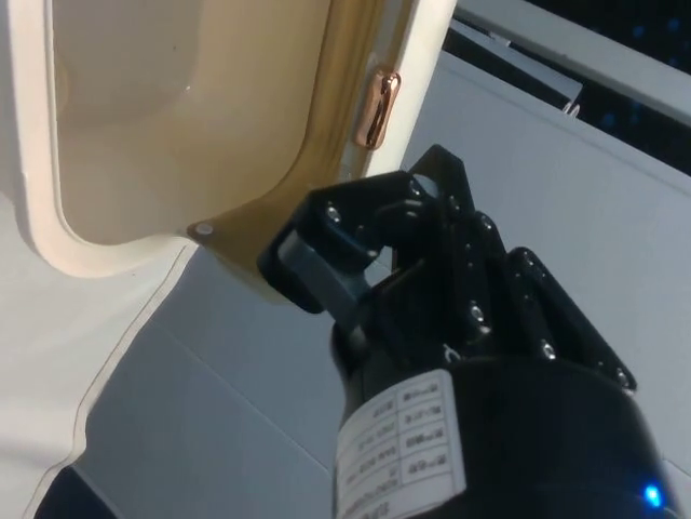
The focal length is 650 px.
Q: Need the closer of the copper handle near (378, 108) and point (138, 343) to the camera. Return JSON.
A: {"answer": "copper handle near (378, 108)"}
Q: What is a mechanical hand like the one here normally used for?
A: Gripping and handling objects
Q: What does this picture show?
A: It shows a black robotic hand near a cream-coloured hollow object with a shiny copper-coloured piece on its rim.
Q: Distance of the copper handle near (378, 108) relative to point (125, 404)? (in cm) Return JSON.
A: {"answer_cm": 139}
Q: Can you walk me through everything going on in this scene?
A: A black robotic hand with visible screws, a white printed label and a small blue light reaches into view from the bottom. Near its fingers is a cream-coloured, rounded, hollow object with a shiny copper-coloured piece on its edge. Pale fabric-like material lies at the left, and grey panels fill much of the background.
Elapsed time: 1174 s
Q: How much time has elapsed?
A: 1174 s
